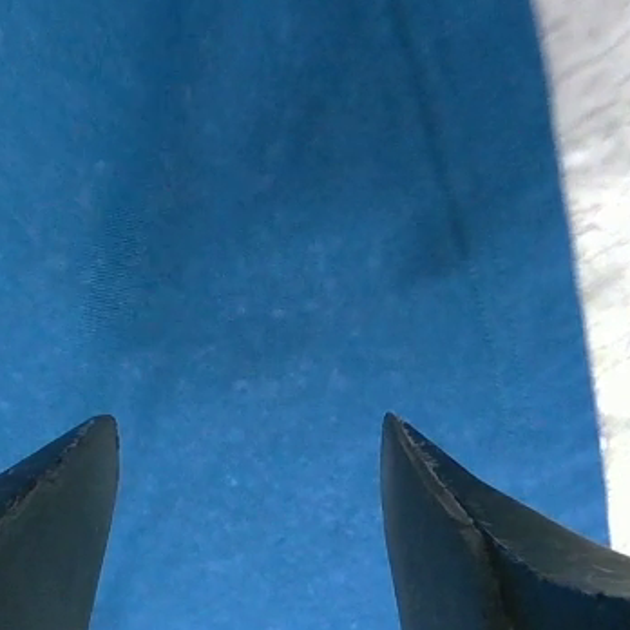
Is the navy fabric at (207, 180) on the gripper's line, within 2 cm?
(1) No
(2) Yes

(1) No

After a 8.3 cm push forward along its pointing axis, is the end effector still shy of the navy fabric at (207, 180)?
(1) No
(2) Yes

(1) No

